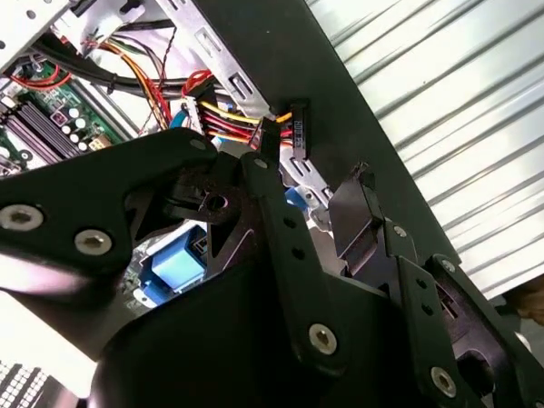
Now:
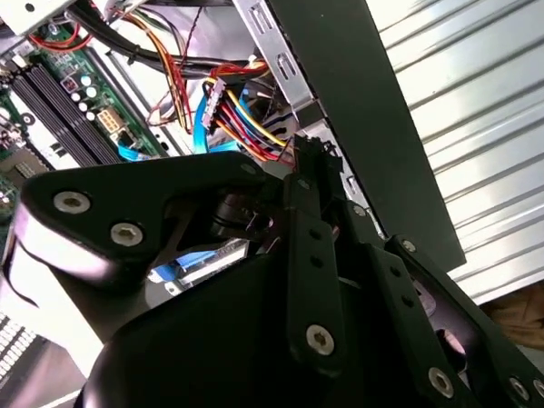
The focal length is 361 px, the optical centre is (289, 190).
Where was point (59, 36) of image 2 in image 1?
[44, 73]
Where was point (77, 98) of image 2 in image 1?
[68, 130]
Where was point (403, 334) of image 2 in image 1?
on the gripper
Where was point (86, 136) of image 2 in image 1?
hidden
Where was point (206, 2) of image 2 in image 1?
hidden
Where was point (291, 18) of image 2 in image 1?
[237, 38]
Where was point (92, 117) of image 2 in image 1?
[84, 147]
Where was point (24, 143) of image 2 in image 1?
hidden
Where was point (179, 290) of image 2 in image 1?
hidden
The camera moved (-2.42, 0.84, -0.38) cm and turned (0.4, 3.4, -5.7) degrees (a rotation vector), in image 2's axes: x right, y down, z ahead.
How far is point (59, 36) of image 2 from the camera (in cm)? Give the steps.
Same point in image 1: (44, 73)
Lens distortion: small
With the camera's turn undone = (44, 73) rotated by (-0.4, -3.4, 5.7) degrees = (26, 45)
Disparity in x = 26 - 59 = -33 px
Pixels from centre = 26 - 289 = -263 px
Depth = (focal length × move right - pixels from centre × move ahead) / disparity = (361 × (-2.42) - (-263) × (-0.38)) / (-33) = (-873.62 - 99.94) / (-33) = -973.56 / (-33) = 29.5 cm
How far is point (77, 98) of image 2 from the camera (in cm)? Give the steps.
Same point in image 1: (68, 130)
Lens distortion: small
With the camera's turn undone = (68, 130) rotated by (-0.4, -3.4, 5.7) degrees = (45, 107)
Disparity in x = 45 - 77 = -32 px
Pixels from centre = 45 - 289 = -244 px
Depth = (focal length × move right - pixels from centre × move ahead) / disparity = (361 × (-2.42) - (-244) × (-0.38)) / (-32) = (-873.62 - 92.72) / (-32) = -966.34 / (-32) = 30.2 cm
